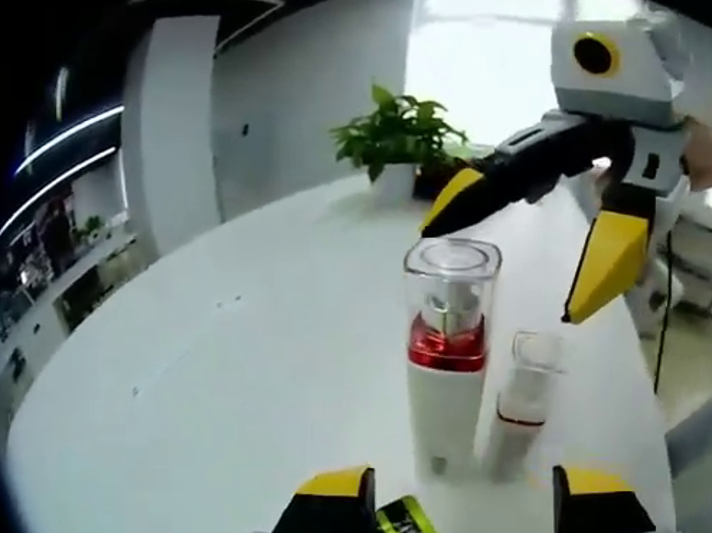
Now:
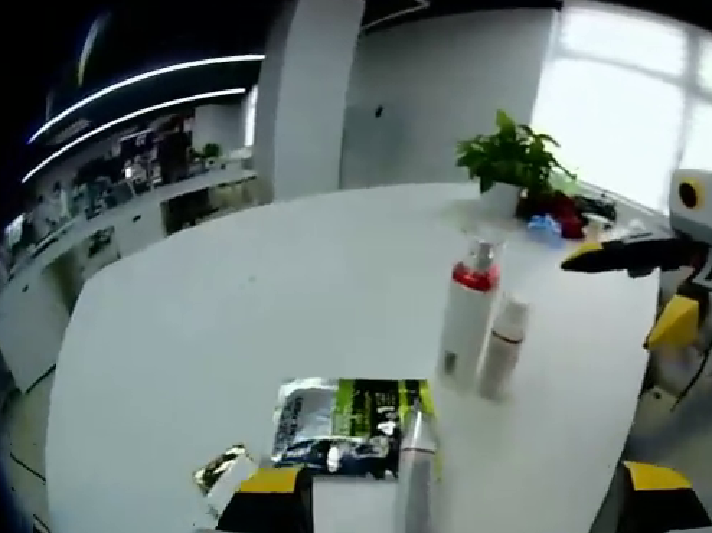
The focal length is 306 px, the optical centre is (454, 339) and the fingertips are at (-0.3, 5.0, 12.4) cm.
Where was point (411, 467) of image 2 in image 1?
out of view
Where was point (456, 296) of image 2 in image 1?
[423, 377]
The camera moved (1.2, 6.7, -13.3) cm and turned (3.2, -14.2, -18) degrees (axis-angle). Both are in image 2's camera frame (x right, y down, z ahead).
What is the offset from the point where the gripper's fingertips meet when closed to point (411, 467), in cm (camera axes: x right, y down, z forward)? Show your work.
In image 1: out of view, so can't triangulate
Depth ~ 21.4 cm
Right of the camera ~ -3.2 cm
Down from the camera ~ 9.6 cm
Offset = (right, down, depth) - fingertips = (-3.2, 9.6, 21.4) - (-0.3, 5.0, 12.4) = (-2.9, 4.6, 9.0) cm
Between the fingers? no
